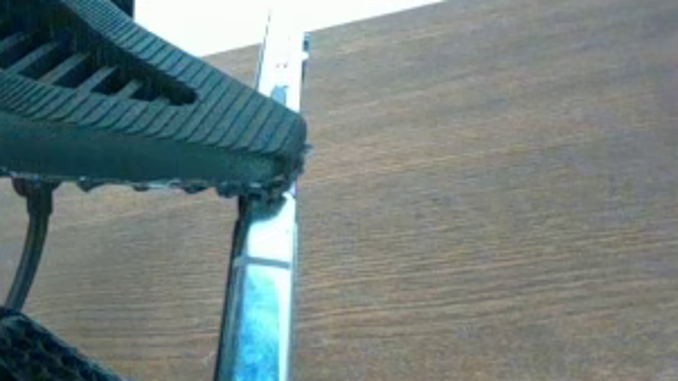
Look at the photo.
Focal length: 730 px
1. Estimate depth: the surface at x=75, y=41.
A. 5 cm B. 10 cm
B. 10 cm
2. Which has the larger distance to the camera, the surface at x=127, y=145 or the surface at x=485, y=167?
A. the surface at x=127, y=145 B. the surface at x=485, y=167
B. the surface at x=485, y=167
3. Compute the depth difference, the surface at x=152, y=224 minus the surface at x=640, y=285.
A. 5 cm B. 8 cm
B. 8 cm
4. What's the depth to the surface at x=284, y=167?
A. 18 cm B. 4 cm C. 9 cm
C. 9 cm
